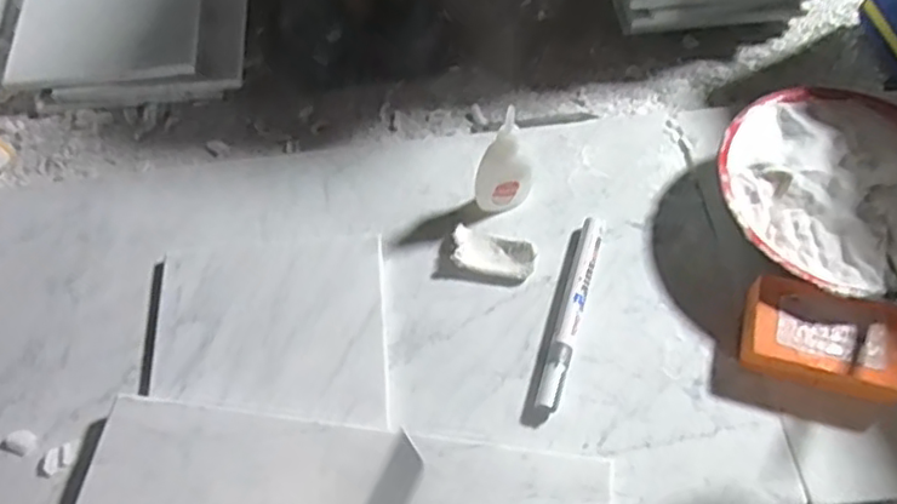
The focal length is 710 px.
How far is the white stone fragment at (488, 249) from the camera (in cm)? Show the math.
Opposite edges: (452, 241), (535, 263)
True span across the view ≈ 6.0 cm
Span in the image = √((535 - 452)² + (263 - 241)²) = 86 px
Depth = focal length · true span / span in the image = 710 · 6.0 / 86 = 49.5 cm
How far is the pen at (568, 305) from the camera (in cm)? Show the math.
Opposite edges: (596, 218), (544, 408)
True span across the view ≈ 13.2 cm
Span in the image = √((596 - 544)² + (408 - 218)²) = 197 px
Depth = focal length · true span / span in the image = 710 · 13.2 / 197 = 47.6 cm
